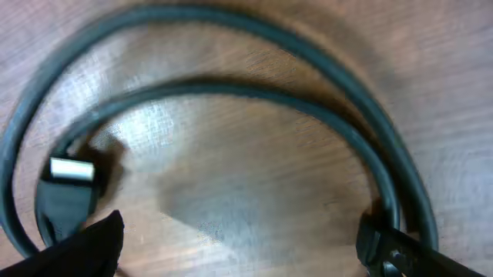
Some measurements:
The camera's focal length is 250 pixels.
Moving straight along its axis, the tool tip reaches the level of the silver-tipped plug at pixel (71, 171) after 1.3 centimeters.
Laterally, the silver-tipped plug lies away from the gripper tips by 6.9 centimeters to the left.
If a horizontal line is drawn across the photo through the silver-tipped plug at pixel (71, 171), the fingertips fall below it.
